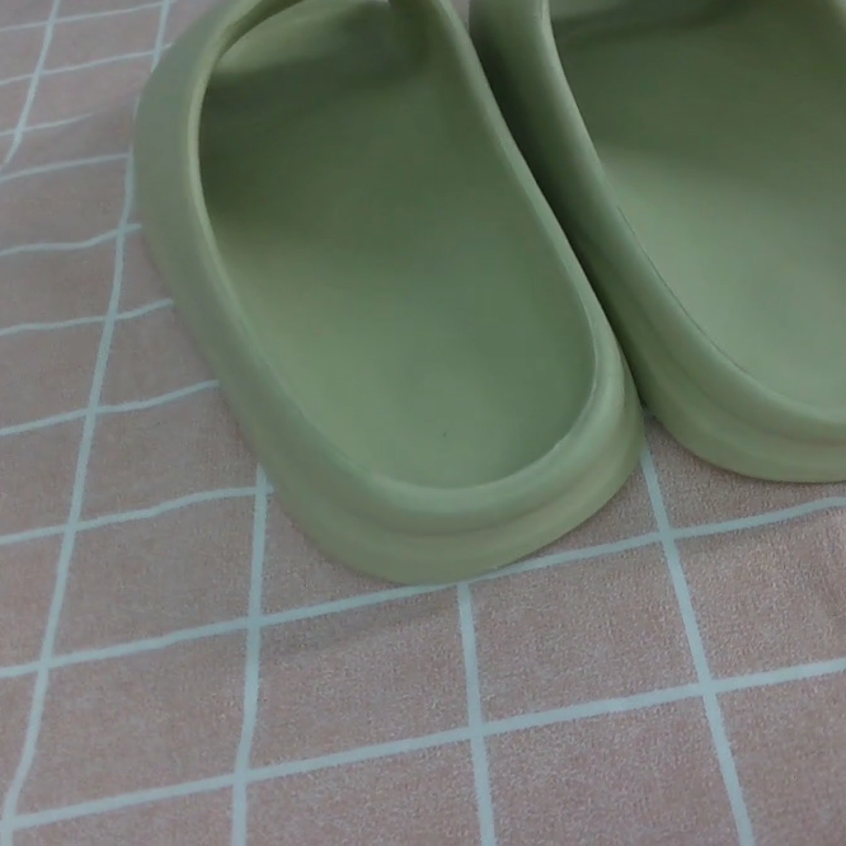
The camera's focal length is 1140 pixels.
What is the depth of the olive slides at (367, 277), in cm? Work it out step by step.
Physical size: about 9.6 cm
Edges: (205, 356), (541, 193)
Size in the image = sqrt((541 - 205)^2 + (356 - 193)^2) = 373 px
Distance from the camera = focal length * physical size / size in the image = 1140 * 9.6 / 373 = 29.3 cm
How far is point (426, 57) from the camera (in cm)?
35.3
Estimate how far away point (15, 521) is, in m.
0.302
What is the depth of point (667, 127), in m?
0.352
